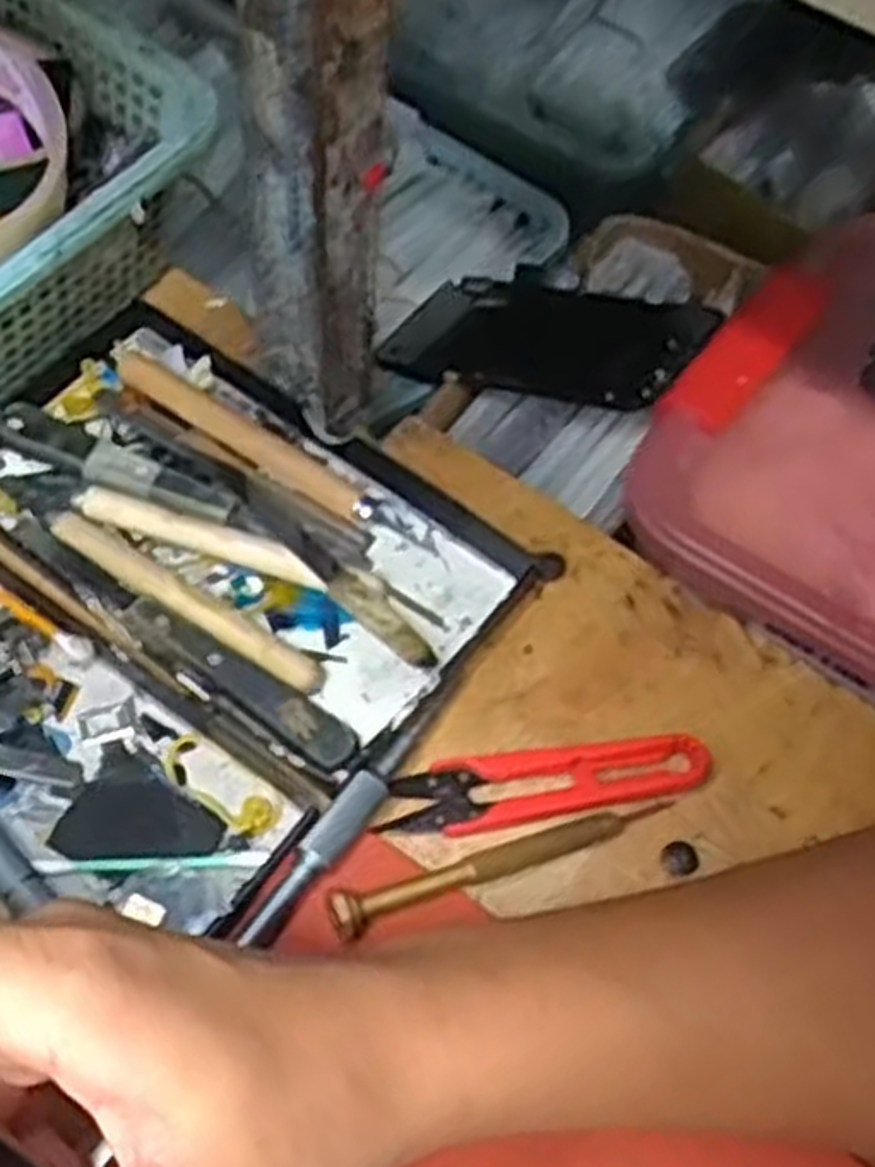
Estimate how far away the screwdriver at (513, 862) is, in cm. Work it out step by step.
Edge pixels: (336, 936), (668, 803)
Real size across the line of sight ≈ 10.5 cm
Apparent size = √((668 − 336)² + (936 − 803)²) = 358 px
Focal length ≈ 1280 px
Depth = focal length × real size ÷ apparent size = 1280 × 10.5 ÷ 358 = 37.5 cm
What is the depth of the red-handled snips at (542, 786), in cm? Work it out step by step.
Edge pixels: (379, 821), (713, 765)
Real size across the line of sight ≈ 10.3 cm
Apparent size = √((713 − 379)² + (821 − 765)²) = 339 px
Depth = focal length × real size ÷ apparent size = 1280 × 10.3 ÷ 339 = 38.9 cm
